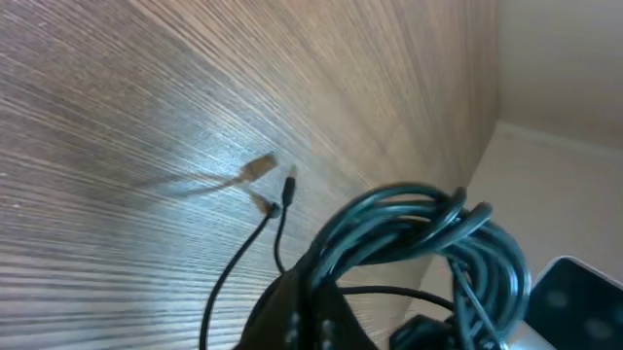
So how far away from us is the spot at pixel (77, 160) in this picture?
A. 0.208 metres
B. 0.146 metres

B.

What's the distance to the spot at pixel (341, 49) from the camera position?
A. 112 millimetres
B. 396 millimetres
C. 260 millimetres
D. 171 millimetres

C.

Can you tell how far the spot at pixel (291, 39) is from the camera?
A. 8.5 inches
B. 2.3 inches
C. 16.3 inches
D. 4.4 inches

A.

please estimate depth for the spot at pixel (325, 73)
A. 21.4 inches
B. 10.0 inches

B.

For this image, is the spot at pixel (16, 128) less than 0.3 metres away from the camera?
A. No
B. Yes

B.

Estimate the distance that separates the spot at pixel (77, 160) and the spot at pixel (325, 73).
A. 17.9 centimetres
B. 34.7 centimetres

A.

